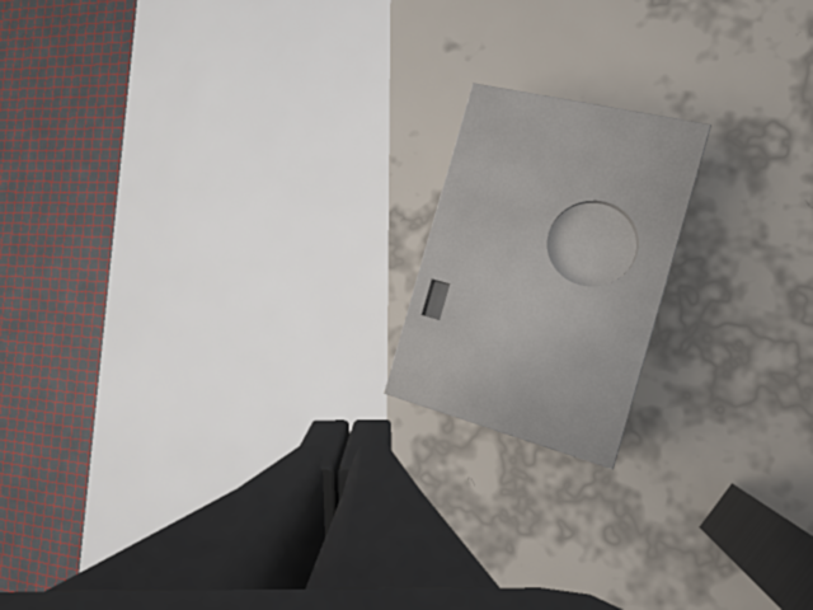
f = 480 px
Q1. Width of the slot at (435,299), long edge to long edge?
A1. 0.3 inches

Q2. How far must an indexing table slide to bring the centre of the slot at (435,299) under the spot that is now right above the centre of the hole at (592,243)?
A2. 2.5 inches

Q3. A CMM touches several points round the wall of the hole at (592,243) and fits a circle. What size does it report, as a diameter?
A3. 1.3 inches

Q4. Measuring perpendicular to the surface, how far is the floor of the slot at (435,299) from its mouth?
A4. 0.4 inches

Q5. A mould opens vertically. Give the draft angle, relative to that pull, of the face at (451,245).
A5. 90 degrees

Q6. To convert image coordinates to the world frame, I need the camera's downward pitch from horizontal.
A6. 78 degrees

